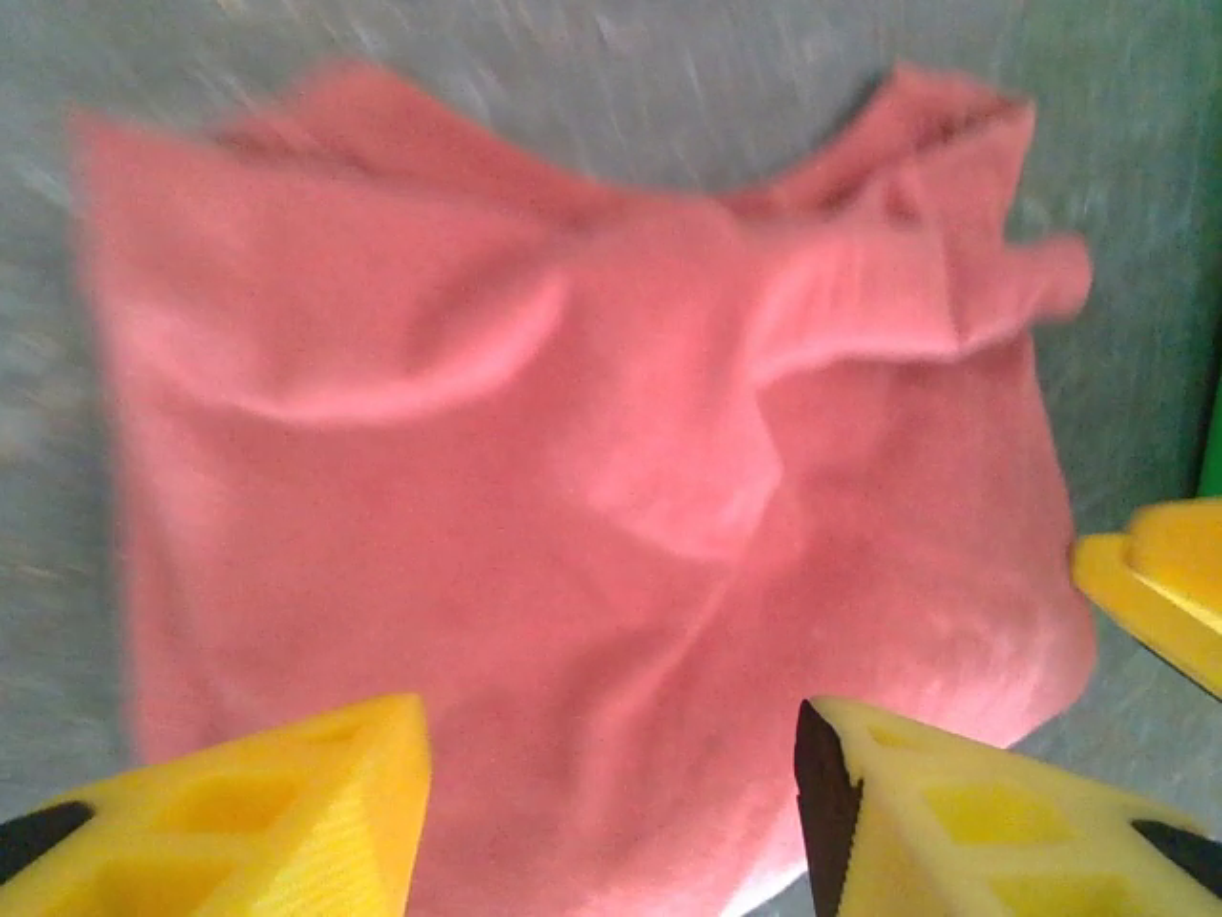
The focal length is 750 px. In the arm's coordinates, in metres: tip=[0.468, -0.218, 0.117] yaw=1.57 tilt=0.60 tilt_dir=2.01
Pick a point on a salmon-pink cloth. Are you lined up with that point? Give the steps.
Salmon-pink cloth: at (608, 469)
Going straight down, the gripper lands at: (408, 549)
Offset right in the image ≈ 0.045 m
Offset up in the image ≈ 0.014 m
Image right, in the arm's axes = (cos(yaw), sin(yaw)) = (cos(1.57), sin(1.57)) = (0.001, 1.000)
Image up, in the arm's axes = (-sin(yaw), cos(yaw)) = (-1.000, 0.001)
Move = offset right × image right + offset up × image up = 0.045 × (0.001, 1.000) + 0.014 × (-1.000, 0.001) = (-0.014, 0.045) m
Target = tip + move = (0.468, -0.218) + (-0.014, 0.045) = (0.454, -0.173) m
Distance to move = √((-0.014)² + 0.045²) = 0.047 m
Lined up (within 0.02 m)? 0.047 ≥ 0.02, so no
